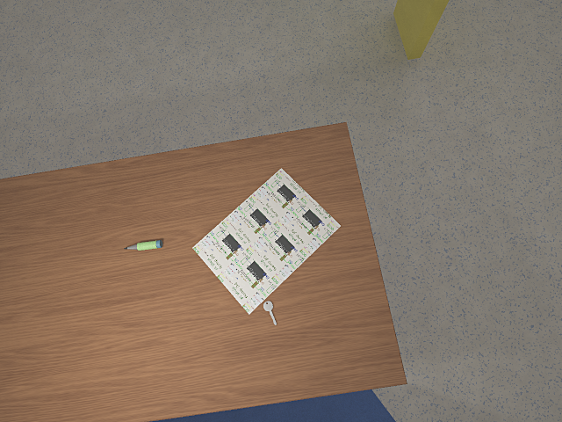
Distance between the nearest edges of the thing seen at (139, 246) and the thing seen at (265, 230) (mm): 74
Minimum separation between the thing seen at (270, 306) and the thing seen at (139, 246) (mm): 282
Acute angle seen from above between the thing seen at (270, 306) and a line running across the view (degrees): 67
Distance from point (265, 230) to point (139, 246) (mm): 305
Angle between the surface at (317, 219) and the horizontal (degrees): 0
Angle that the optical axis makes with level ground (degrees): 74
